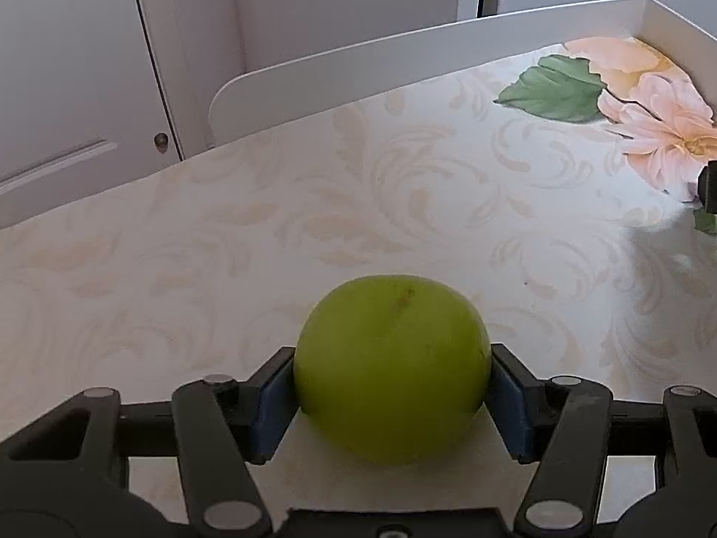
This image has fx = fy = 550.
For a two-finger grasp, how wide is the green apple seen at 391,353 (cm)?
4.7
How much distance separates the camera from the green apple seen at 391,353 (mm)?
119
